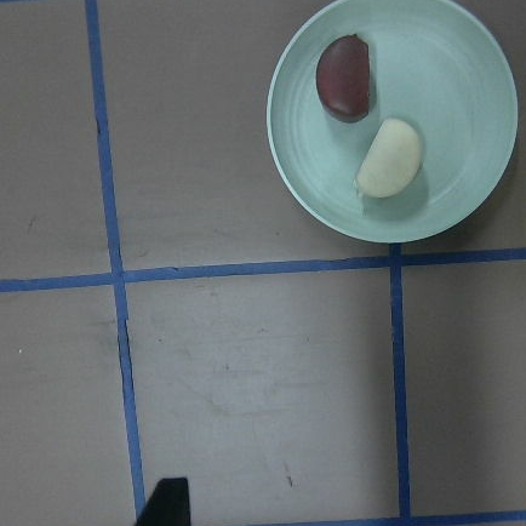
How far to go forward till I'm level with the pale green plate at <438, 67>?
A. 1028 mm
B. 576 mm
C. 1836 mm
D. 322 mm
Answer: D.
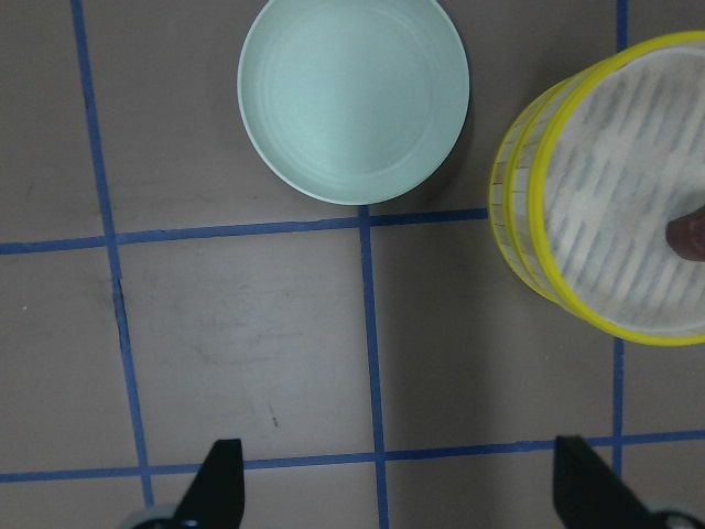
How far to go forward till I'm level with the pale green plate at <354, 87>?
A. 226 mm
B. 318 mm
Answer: B.
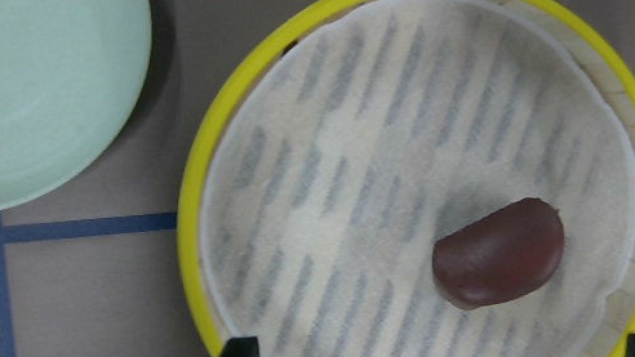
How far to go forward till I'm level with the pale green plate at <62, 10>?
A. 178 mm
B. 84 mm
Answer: A.
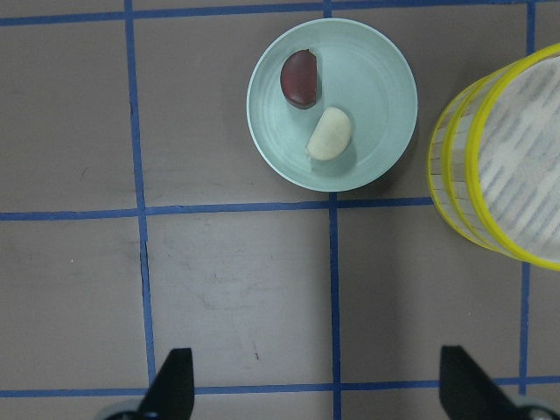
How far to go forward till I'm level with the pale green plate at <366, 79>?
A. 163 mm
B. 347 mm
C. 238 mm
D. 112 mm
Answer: B.
